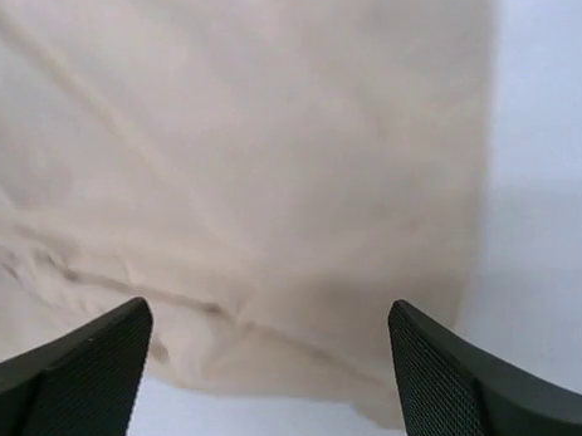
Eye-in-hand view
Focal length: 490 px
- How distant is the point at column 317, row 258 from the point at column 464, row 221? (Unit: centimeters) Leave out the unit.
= 8.0
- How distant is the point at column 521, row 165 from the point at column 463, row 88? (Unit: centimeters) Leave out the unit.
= 4.7
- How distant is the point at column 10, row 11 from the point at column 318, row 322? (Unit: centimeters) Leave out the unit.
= 24.4
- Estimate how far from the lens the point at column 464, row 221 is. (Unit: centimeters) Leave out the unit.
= 25.3
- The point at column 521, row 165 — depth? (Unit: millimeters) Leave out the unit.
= 242
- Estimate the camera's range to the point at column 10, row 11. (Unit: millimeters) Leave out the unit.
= 277
